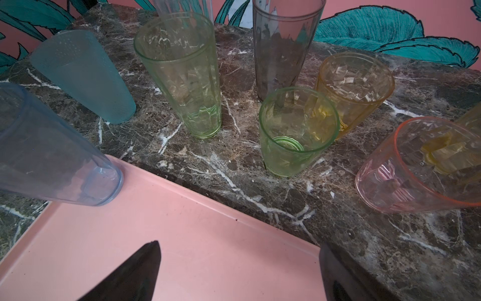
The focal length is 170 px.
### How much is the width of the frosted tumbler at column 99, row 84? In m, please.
Just about 0.074 m.

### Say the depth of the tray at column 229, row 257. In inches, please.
Estimated at 8.0 in.

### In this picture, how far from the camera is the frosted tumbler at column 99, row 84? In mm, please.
About 243 mm.

